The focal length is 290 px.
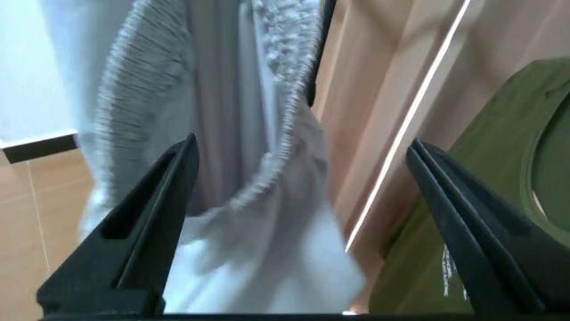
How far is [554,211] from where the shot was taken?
0.914ft

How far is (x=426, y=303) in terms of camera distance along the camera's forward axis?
42.8cm

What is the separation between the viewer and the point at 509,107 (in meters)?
0.385

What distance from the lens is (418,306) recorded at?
44.8 centimetres

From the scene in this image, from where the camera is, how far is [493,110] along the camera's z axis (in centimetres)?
41.7

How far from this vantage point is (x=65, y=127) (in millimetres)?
1411

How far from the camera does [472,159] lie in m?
0.420

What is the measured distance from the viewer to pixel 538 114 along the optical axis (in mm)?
332
